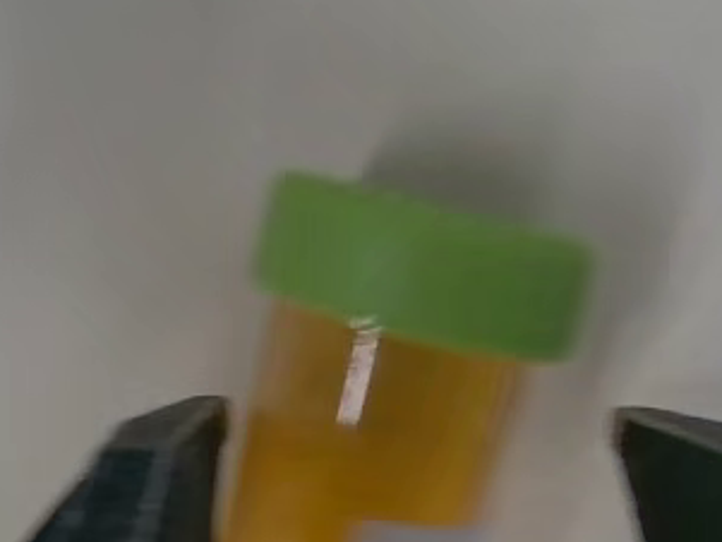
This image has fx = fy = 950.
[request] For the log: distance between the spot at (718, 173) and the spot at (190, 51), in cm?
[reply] 6.4
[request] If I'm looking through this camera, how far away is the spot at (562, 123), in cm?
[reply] 11.2
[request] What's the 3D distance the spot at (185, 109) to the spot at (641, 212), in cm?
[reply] 5.6
